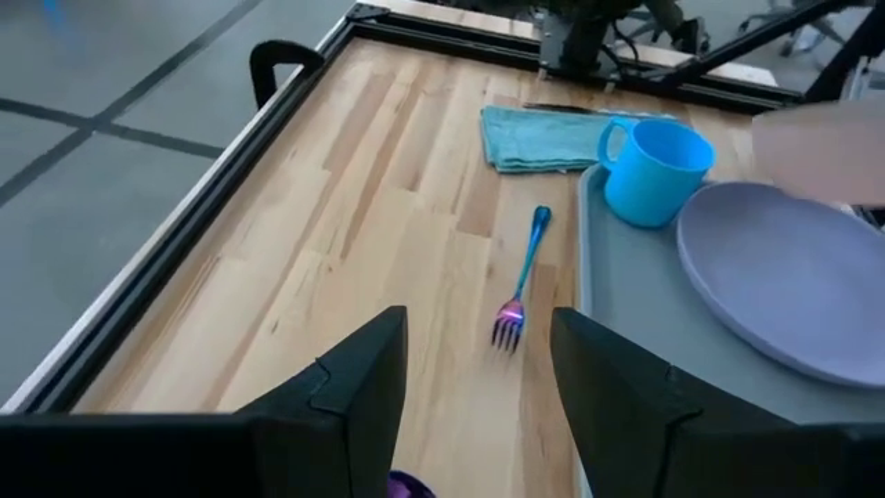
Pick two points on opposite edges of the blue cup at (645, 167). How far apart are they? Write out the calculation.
Physical span ≈ 11.5 cm
Edge pixels: (617, 214), (674, 121)
Apparent span = √((674 - 617)² + (214 - 121)²) = 109 px
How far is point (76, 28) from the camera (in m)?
2.29
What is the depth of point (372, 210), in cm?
47.7
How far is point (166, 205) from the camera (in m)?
1.54
